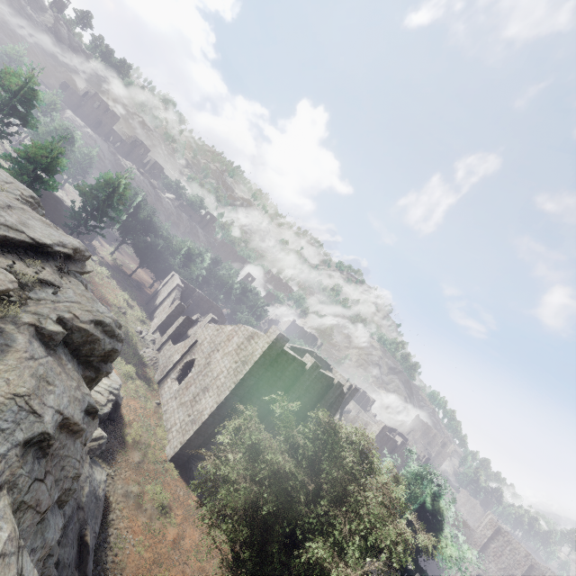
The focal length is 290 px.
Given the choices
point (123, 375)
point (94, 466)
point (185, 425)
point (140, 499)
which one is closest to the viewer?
point (94, 466)

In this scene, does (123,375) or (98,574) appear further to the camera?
(123,375)

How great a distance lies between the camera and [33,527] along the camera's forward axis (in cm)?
460

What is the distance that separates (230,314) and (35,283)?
235 ft

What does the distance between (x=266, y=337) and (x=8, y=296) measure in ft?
56.7

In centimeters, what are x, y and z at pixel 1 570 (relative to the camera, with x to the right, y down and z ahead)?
(-341, 336, 343)

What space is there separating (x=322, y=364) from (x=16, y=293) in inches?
1444

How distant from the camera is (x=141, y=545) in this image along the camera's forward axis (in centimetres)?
1459

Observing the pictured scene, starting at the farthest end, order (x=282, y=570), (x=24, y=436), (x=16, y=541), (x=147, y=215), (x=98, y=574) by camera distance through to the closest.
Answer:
(x=147, y=215)
(x=98, y=574)
(x=282, y=570)
(x=24, y=436)
(x=16, y=541)

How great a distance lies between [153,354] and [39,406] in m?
29.6

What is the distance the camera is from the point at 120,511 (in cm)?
1542

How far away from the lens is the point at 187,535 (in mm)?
17484

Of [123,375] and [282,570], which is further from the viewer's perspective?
[123,375]

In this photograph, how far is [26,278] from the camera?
298 inches

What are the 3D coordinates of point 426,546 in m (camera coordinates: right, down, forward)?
(8.64, 16.19, 18.02)

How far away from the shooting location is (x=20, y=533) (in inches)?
172

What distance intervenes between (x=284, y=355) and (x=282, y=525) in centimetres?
1247

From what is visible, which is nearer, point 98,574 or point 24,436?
point 24,436

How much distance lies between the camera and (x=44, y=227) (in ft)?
33.7

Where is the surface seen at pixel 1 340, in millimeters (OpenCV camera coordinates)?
(-5490, 1008, 5516)

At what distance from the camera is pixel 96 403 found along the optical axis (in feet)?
57.9

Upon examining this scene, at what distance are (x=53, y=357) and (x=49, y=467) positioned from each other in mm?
2658

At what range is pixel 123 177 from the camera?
33.0 metres
